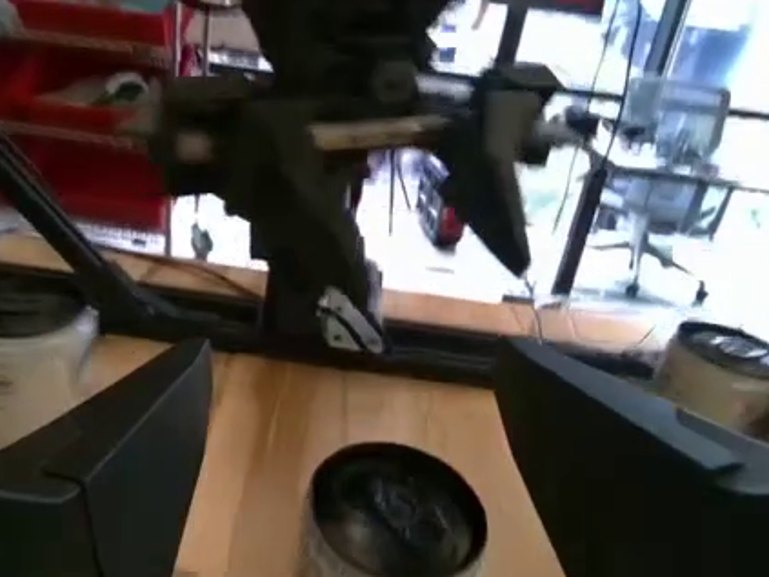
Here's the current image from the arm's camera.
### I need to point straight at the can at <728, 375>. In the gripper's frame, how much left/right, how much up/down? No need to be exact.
19 cm right; 9 cm down

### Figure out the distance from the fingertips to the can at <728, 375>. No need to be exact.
Around 25 cm

